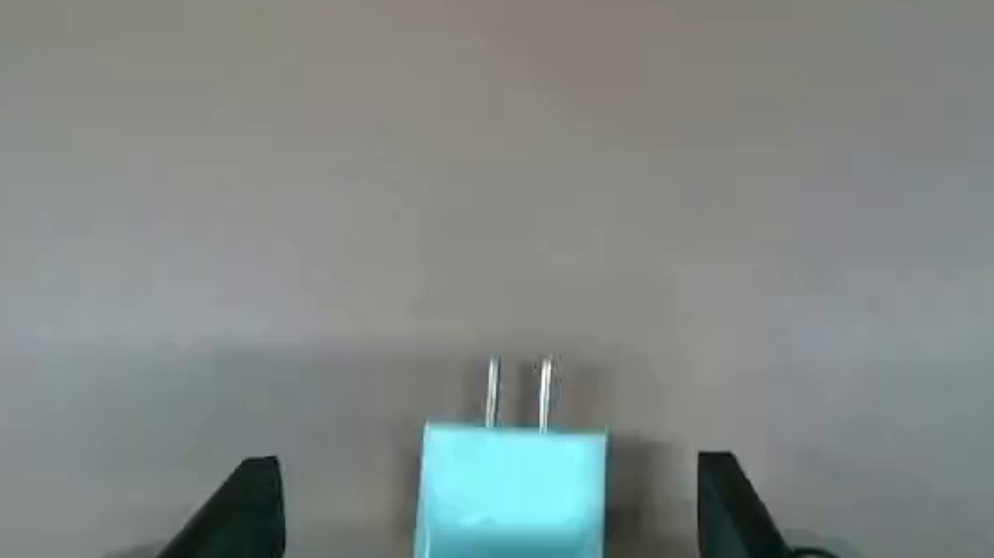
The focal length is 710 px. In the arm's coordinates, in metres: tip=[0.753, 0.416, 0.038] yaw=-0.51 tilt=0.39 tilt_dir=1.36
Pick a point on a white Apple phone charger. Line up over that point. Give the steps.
White Apple phone charger: at (511, 522)
Going straight down, the gripper lands at: (497, 457)
Gap right in the picture ~ 0.003 m
Gap up in the picture ~ -0.013 m
Picture right, in the arm's axes = (cos(yaw), sin(yaw)) = (cos(-0.51), sin(-0.51)) = (0.873, -0.488)
Picture up, in the arm's axes = (-sin(yaw), cos(yaw)) = (0.488, 0.873)
Move = gap right * picture right + gap up * picture up = 0.003 * (0.873, -0.488) + (-0.013) * (0.488, 0.873) = (-0.004, -0.013) m
Goal = tip + move = (0.753, 0.416) + (-0.004, -0.013) = (0.749, 0.403) m
Distance to move = sqrt((-0.004)**2 + (-0.013)**2) = 0.014 m
Lined up already (within 0.02 m)? 0.014 < 0.02, so yes
